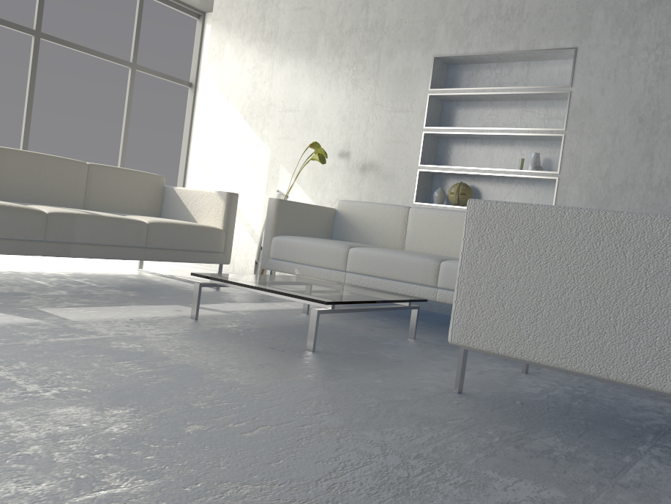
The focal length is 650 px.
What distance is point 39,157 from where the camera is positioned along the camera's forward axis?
3.54 m

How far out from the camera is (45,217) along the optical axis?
2.98 m

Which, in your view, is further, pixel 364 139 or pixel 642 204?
pixel 364 139

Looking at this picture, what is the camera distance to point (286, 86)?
5.04 metres

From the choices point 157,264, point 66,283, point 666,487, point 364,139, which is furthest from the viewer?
point 157,264

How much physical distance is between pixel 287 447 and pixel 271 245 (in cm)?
268

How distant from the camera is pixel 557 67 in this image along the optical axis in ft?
13.2

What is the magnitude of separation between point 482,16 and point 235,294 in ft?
7.62

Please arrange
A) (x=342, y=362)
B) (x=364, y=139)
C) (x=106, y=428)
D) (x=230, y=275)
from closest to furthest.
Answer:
1. (x=106, y=428)
2. (x=342, y=362)
3. (x=230, y=275)
4. (x=364, y=139)

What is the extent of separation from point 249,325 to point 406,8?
8.98ft

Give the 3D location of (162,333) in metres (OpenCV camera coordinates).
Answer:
(-0.62, 0.29, 2.33)

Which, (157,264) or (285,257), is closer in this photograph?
(285,257)

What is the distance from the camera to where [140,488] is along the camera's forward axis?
1042 mm

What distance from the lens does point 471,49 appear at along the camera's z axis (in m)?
4.14

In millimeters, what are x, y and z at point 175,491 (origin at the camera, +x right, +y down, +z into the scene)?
(-259, 387, 1046)

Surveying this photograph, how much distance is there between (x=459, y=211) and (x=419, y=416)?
2.37m

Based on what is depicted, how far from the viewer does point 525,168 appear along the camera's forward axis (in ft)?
13.5

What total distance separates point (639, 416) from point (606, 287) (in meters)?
0.57

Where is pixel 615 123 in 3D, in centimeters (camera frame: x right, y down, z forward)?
(156, -71, 361)

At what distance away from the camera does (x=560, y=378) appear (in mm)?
2470

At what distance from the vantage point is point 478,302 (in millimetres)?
1893

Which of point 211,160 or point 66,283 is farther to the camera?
point 211,160

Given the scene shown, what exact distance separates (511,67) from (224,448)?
11.8 ft
